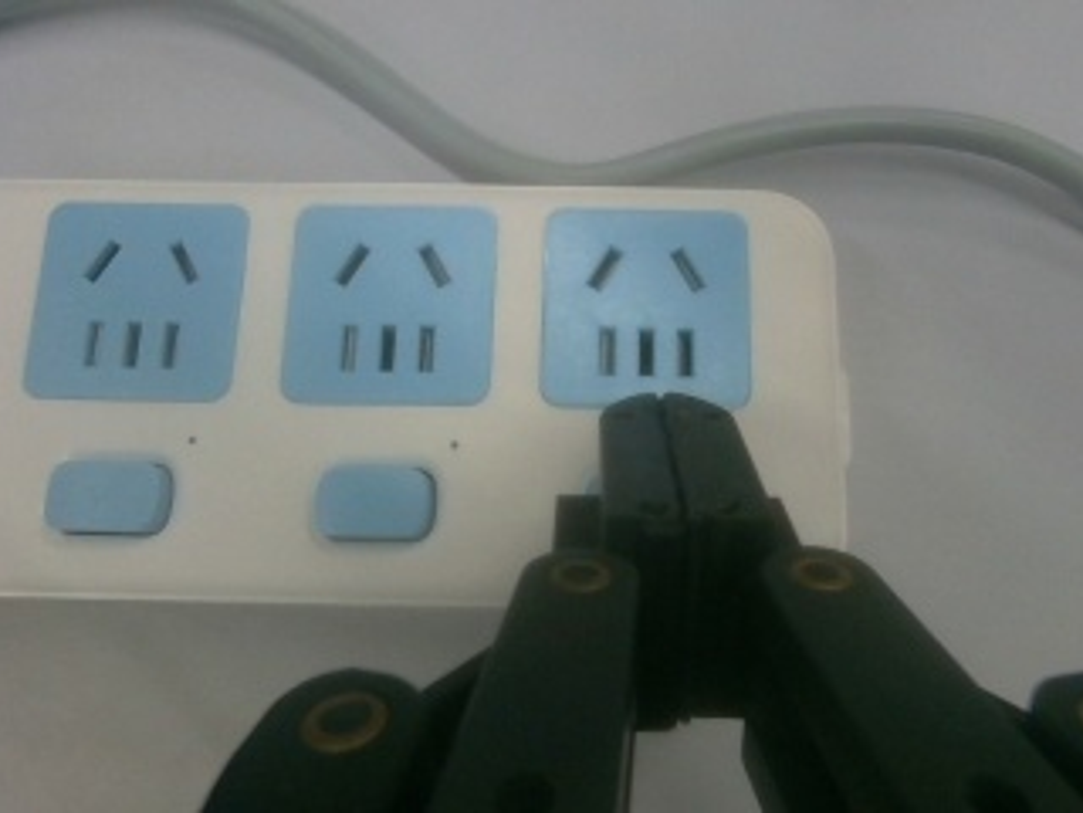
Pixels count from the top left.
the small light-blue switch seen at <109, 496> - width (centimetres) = 1.1
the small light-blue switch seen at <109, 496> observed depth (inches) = 4.5
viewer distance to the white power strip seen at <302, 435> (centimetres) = 11.9
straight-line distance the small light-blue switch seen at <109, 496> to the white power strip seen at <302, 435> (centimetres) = 3.1
